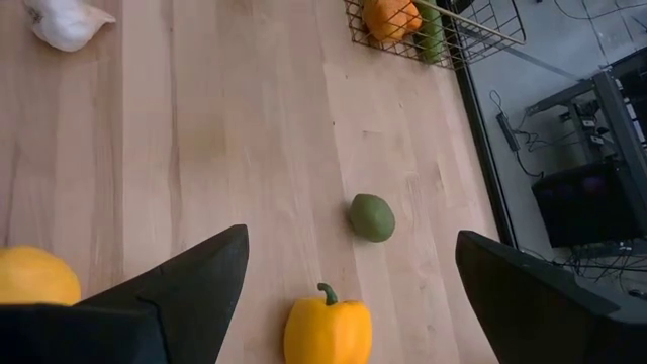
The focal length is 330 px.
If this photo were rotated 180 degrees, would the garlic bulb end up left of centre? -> no
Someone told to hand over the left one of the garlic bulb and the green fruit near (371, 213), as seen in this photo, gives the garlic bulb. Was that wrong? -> no
